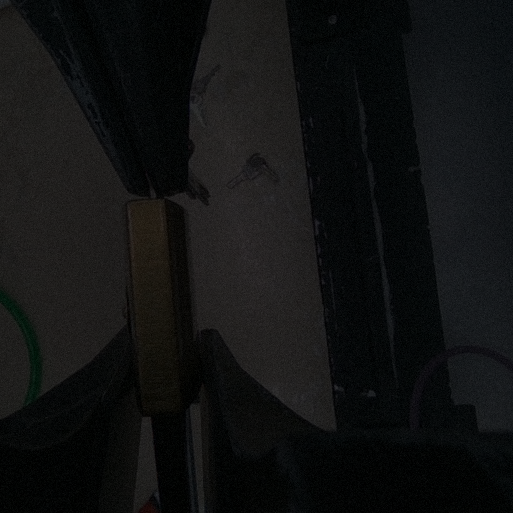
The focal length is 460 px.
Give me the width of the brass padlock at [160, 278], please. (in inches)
About 0.5 in.
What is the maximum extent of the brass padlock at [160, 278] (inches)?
It's 1.7 in long.
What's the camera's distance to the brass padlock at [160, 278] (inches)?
I'd estimate 3.7 in.
